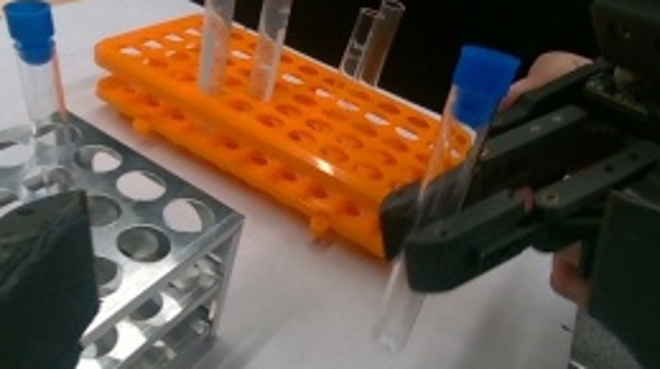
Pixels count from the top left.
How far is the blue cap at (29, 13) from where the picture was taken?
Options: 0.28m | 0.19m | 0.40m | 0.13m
0.19m
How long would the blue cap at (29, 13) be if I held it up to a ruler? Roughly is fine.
0.02m
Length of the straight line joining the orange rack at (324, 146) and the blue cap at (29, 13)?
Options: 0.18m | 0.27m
0.18m
